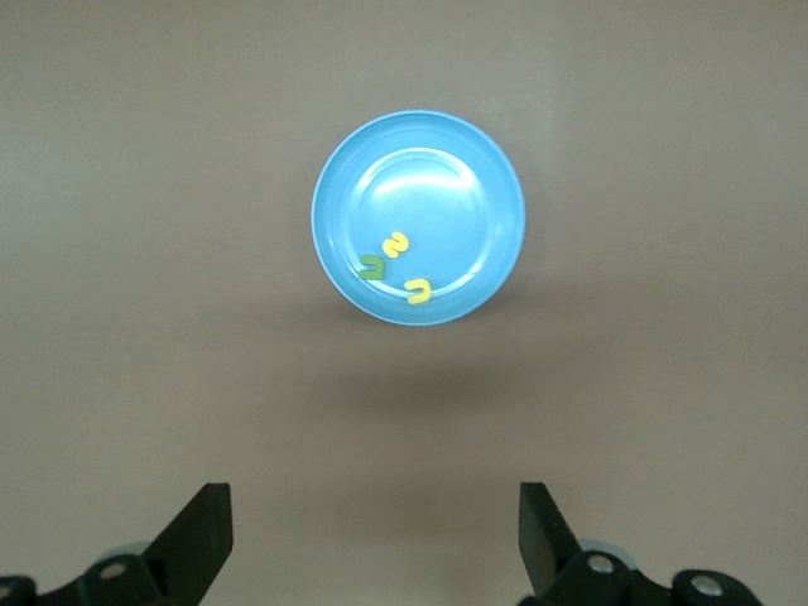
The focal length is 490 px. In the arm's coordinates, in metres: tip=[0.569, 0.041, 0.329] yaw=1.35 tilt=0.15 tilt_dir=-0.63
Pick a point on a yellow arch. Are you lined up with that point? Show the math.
Yellow arch: at (421, 296)
Spot straight below the gripper: (417, 296)
Offset right in the picture: about 0.004 m
Offset up in the picture: about 0.001 m
Picture right, in the arm's axes = (cos(yaw), sin(yaw)) = (cos(1.35), sin(1.35)) = (0.219, 0.976)
Picture up, in the arm's axes = (-sin(yaw), cos(yaw)) = (-0.976, 0.219)
Move = offset right * picture right + offset up * picture up = 0.004 * (0.219, 0.976) + 0.001 * (-0.976, 0.219) = (0.000, 0.004) m
New position = tip + move = (0.569, 0.041) + (0.000, 0.004) = (0.569, 0.045) m
Distance to move = sqrt(0.000^2 + 0.004^2) = 0.004 m
Lined up (within 0.02 m)? 0.004 < 0.02, so yes
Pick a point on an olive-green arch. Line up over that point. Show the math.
Olive-green arch: at (374, 268)
Spot straight below the gripper: (417, 296)
Offset right in the picture: about -0.042 m
Offset up in the picture: about 0.027 m
Picture right, in the arm's axes = (cos(yaw), sin(yaw)) = (cos(1.35), sin(1.35)) = (0.219, 0.976)
Picture up, in the arm's axes = (-sin(yaw), cos(yaw)) = (-0.976, 0.219)
Move = offset right * picture right + offset up * picture up = -0.042 * (0.219, 0.976) + 0.027 * (-0.976, 0.219) = (-0.036, -0.035) m
New position = tip + move = (0.569, 0.041) + (-0.036, -0.035) = (0.533, 0.006) m
Distance to move = sqrt((-0.036)^2 + (-0.035)^2) = 0.050 m
Lined up already (within 0.02 m)? 0.050 >= 0.02, so no
